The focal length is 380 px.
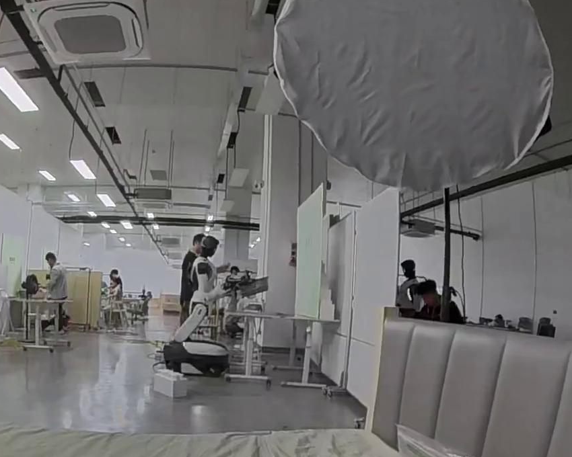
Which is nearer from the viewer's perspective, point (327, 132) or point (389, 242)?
point (327, 132)

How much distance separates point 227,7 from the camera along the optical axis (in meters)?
5.032

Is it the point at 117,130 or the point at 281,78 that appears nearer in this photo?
the point at 281,78

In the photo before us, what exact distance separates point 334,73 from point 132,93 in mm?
6664

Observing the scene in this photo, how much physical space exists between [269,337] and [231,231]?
2578 millimetres

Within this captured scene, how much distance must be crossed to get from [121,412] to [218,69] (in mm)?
5871

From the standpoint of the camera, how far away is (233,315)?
3.989 m

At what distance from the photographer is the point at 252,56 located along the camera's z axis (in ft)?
17.585

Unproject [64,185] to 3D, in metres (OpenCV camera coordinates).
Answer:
(-4.540, -1.143, 7.203)

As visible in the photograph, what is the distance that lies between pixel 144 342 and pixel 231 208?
10.297 feet

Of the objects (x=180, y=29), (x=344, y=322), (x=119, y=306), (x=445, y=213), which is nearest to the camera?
(x=445, y=213)

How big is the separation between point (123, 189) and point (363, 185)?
4.644 m

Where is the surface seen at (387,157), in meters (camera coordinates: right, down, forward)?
(0.334, -0.243, 1.254)

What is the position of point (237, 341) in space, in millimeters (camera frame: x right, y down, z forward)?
(-577, 1378, 4502)

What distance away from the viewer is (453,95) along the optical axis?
1058mm

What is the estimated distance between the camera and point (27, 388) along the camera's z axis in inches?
103.91

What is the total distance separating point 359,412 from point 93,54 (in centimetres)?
418.8

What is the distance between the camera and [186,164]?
801.0cm

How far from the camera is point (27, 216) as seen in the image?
666.1 centimetres

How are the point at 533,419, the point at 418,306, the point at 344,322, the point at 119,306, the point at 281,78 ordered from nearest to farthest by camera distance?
the point at 533,419 → the point at 281,78 → the point at 344,322 → the point at 418,306 → the point at 119,306

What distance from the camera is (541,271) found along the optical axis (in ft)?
22.506

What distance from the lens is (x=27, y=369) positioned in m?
3.315

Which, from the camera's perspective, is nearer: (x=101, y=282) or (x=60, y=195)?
(x=101, y=282)
